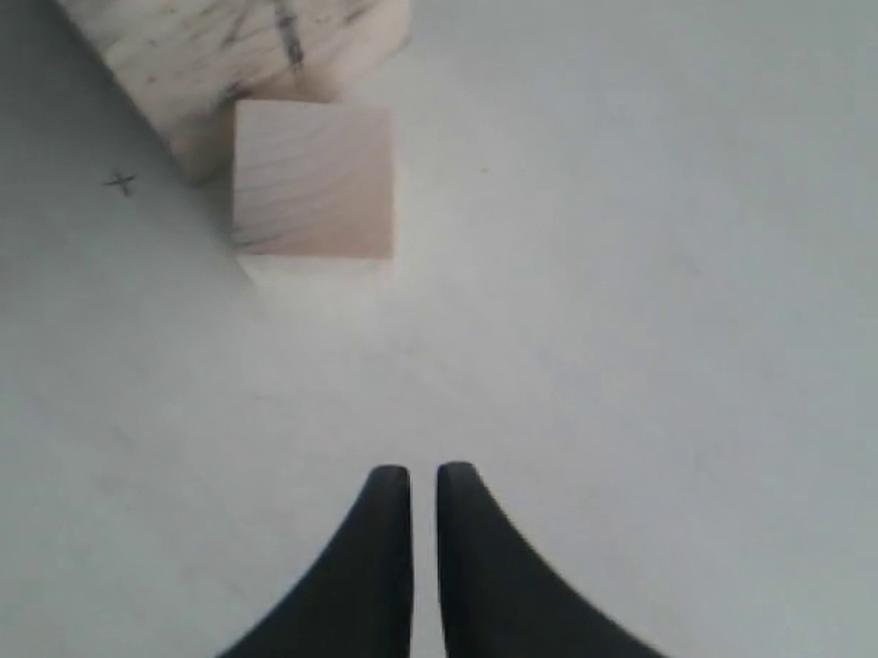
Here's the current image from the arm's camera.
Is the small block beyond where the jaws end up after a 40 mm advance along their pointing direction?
Yes
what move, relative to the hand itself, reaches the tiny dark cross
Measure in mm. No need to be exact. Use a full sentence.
The end effector reaches the tiny dark cross with its fingertips after moving 84 mm left, 38 mm up and 109 mm forward.
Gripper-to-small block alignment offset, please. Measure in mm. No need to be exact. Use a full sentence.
The planar move that aligns the end effector with the small block is 24 mm left and 45 mm up.
